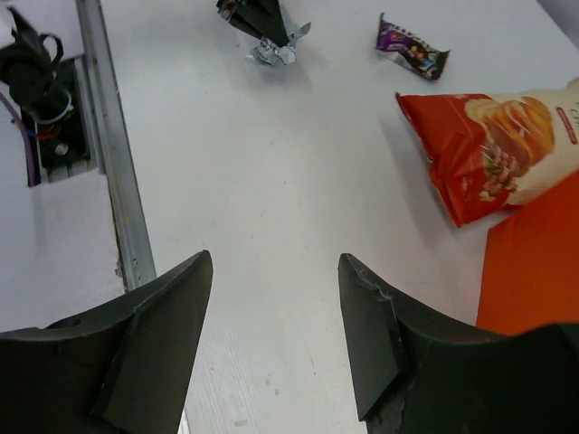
What lateral offset separates the chip bag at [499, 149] from the gripper's fingertips (cm)? Format: JSON Count right as positive. Answer: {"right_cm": 23.5}
how far is the chip bag in front of gripper along the direction its pointing
(Unit: cm) Format: JSON Answer: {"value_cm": 22.5}
